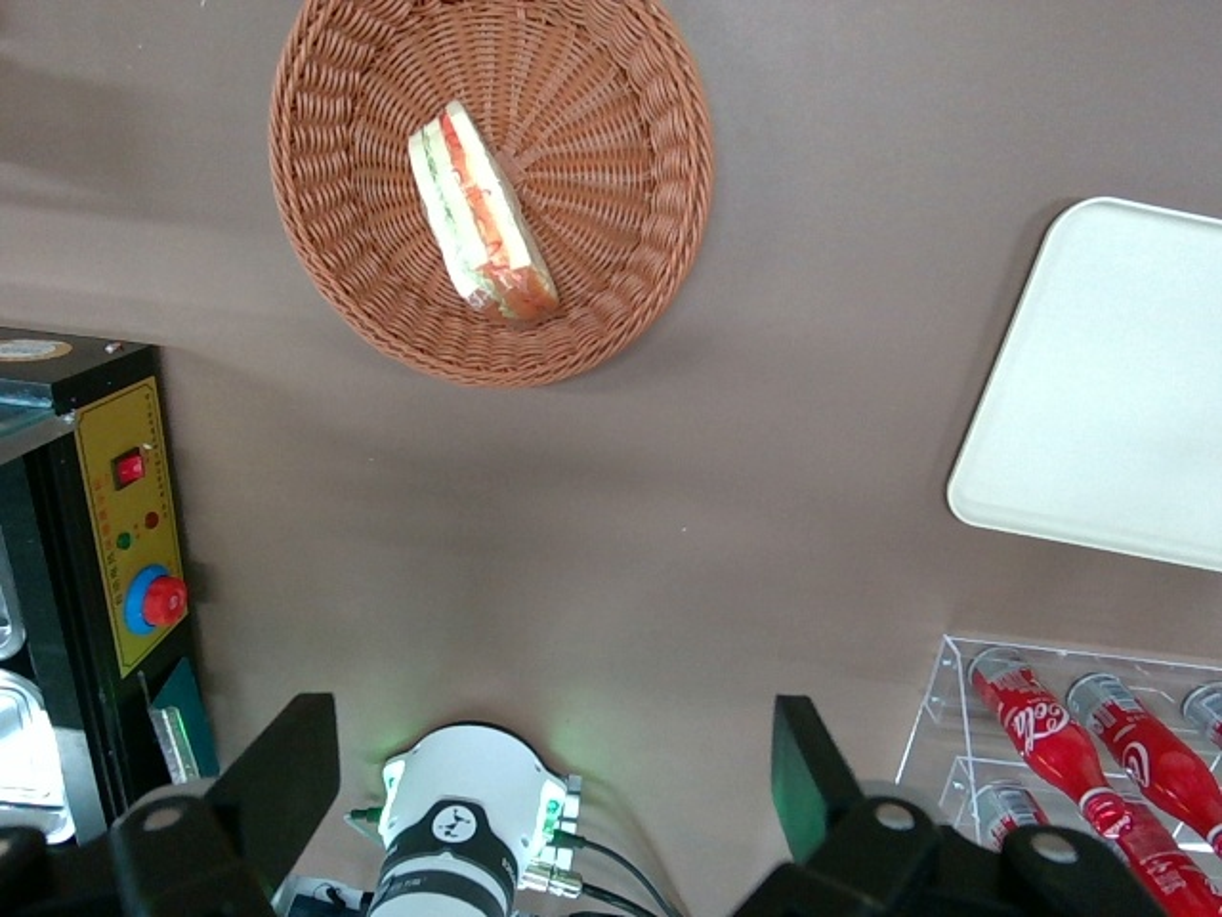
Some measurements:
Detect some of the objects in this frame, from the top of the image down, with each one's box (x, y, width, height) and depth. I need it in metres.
- brown wicker basket: [271, 0, 441, 386]; 0.517 m
- wrapped sandwich: [409, 101, 149, 224]; 0.450 m
- white tray: [947, 199, 275, 372]; 0.592 m
- black yellow machine: [0, 329, 216, 513]; 0.592 m
- clear plastic bin: [897, 636, 325, 245]; 0.726 m
- red soda bottle: [968, 648, 162, 191]; 0.571 m
- red soda bottle: [1067, 672, 155, 184]; 0.591 m
- red soda bottle: [1115, 797, 107, 120]; 0.503 m

